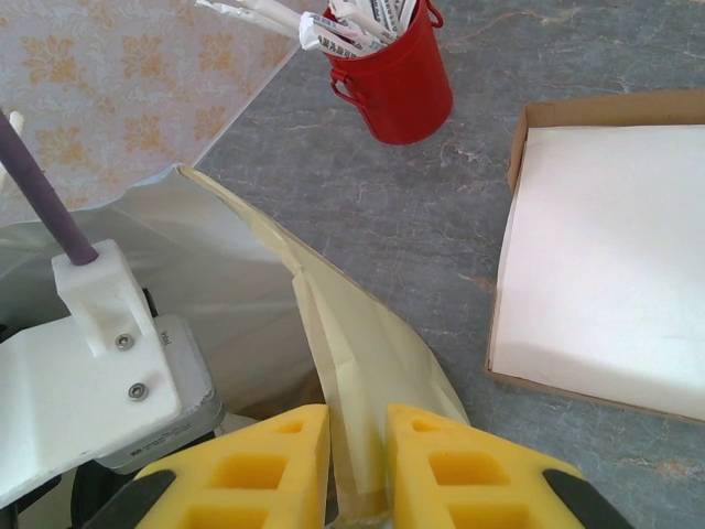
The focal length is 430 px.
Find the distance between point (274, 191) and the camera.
0.47 metres.
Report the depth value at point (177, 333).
0.15 metres.
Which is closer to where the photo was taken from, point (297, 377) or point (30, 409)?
Point (30, 409).
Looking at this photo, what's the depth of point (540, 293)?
0.30 metres.
